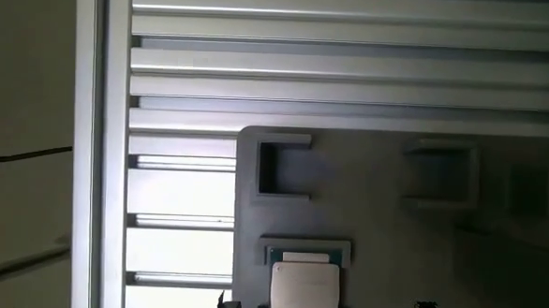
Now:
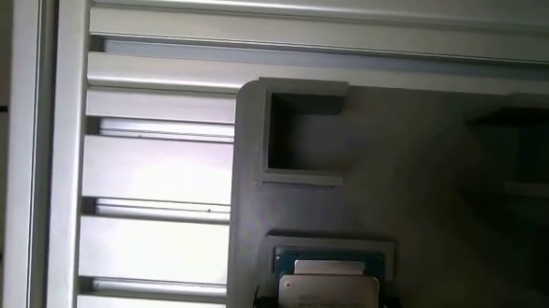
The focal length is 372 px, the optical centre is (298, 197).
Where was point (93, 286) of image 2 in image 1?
[135, 278]
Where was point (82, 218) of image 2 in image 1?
[128, 229]
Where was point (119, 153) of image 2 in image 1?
[153, 181]
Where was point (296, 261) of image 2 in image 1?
[283, 253]
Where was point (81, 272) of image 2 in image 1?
[127, 269]
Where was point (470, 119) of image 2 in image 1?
[406, 150]
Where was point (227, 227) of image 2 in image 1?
[232, 233]
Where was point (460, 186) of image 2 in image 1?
[400, 199]
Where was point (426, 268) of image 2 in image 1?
[378, 258]
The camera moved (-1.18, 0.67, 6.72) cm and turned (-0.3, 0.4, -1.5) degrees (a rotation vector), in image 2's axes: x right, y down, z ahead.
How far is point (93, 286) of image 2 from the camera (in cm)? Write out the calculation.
Same point in image 1: (135, 278)
Lens distortion: small
Corrected for the turn = (135, 278) rotated by (0.3, -0.4, 1.5) degrees = (130, 272)
Disparity in x = 130 - 93 = 37 px
Pixels from centre = 130 - 298 = -168 px
Depth = (focal length · move right - pixels from centre · move ahead) / disparity = (372 · (-1.18) - (-168) · 6.72) / 37 = (-438.96 - (-1128.96)) / 37 = 690 / 37 = 18.6 cm
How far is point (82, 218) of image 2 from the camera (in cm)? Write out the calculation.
Same point in image 1: (128, 229)
Lens distortion: small
Corrected for the turn = (128, 229) rotated by (0.3, -0.4, 1.5) degrees = (124, 223)
Disparity in x = 124 - 82 = 42 px
Pixels from centre = 124 - 298 = -174 px
Depth = (focal length · move right - pixels from centre · move ahead) / disparity = (372 · (-1.18) - (-174) · 6.72) / 42 = (-438.96 - (-1169.28)) / 42 = 730.32 / 42 = 17.4 cm
